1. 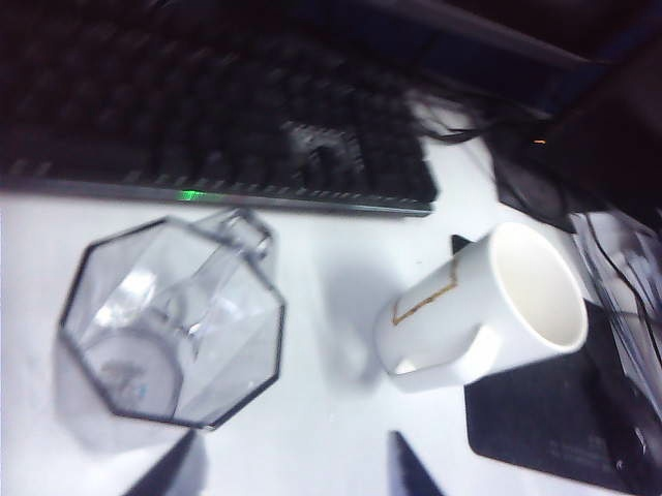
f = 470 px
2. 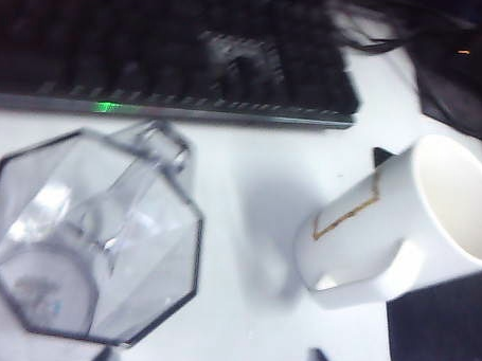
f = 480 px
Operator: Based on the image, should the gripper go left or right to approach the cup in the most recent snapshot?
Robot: Right.
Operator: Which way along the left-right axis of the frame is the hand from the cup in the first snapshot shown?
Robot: Left.
